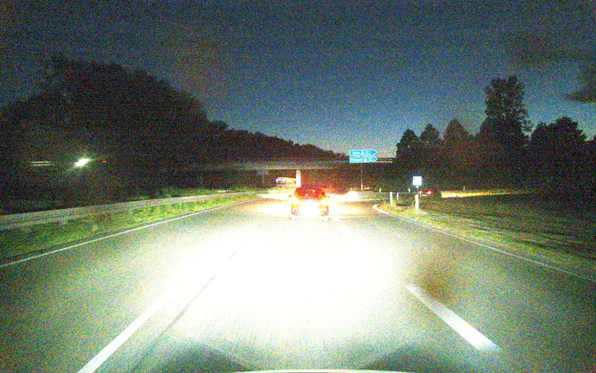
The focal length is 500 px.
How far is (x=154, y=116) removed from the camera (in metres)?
67.5

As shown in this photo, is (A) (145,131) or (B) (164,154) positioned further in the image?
(B) (164,154)

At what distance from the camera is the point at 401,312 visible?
6.21 meters

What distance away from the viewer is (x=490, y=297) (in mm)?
7156

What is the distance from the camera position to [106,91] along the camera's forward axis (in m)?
71.5

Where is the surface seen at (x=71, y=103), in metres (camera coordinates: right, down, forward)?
(-30.93, -10.12, 67.07)

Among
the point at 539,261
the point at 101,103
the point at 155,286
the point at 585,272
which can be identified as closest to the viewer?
the point at 155,286

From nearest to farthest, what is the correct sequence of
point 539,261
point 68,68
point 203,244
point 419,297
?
point 419,297 → point 539,261 → point 203,244 → point 68,68

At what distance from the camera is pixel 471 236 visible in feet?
52.2

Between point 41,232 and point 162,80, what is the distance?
66.7m

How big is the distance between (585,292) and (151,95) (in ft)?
225

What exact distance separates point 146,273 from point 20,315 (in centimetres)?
285

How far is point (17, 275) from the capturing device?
821 centimetres

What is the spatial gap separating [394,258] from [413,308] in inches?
182

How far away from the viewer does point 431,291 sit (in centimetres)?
754

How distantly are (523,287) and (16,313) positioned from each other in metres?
7.15

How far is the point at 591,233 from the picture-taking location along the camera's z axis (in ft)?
58.6

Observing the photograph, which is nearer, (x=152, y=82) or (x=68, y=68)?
(x=68, y=68)

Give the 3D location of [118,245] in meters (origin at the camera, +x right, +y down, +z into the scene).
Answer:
(-4.58, 1.45, 12.43)

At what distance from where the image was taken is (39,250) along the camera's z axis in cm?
1132

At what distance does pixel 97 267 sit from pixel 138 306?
10.5 ft

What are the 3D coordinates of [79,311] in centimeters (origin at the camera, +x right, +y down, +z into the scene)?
(-266, 145, 595)

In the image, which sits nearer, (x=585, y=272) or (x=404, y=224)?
(x=585, y=272)
